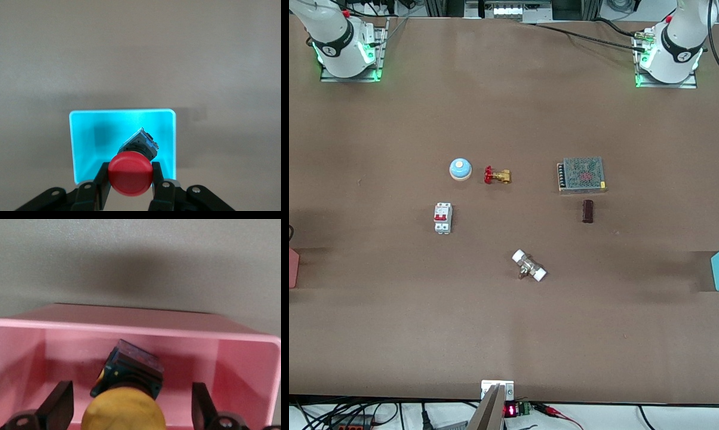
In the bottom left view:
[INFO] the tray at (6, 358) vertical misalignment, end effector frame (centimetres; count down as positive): -3.2
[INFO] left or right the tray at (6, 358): left
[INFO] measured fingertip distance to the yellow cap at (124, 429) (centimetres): 4.7
